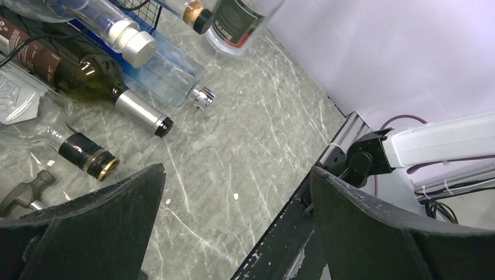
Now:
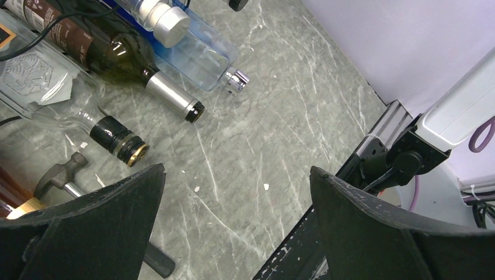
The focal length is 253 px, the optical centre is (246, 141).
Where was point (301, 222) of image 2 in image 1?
[270, 228]
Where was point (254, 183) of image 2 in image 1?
[224, 193]
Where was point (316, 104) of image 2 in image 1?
[280, 117]
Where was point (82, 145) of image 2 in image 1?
[49, 163]
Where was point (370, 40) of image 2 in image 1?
[327, 58]
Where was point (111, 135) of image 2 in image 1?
[80, 151]
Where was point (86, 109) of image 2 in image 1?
[54, 127]
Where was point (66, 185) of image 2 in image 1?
[32, 204]
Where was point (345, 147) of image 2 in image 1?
[309, 156]
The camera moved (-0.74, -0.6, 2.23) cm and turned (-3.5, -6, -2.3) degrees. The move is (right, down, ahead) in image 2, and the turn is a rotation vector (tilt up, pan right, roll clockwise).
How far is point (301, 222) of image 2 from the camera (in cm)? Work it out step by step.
Same point in image 1: (270, 228)
Lens distortion: small
Without the rotation = (270, 228) rotated by (3.5, 6, 2.3) degrees = (293, 214)
Parallax in x = 293 − 301 = -8 px, too small to triangulate
Estimated depth ≈ 38.5 cm
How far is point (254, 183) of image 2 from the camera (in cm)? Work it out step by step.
Same point in image 1: (224, 193)
Lens distortion: small
Without the rotation = (224, 193) rotated by (3.5, 6, 2.3) degrees = (249, 177)
Parallax in y = 177 − 183 = -6 px, too small to triangulate
Estimated depth ≈ 37.3 cm
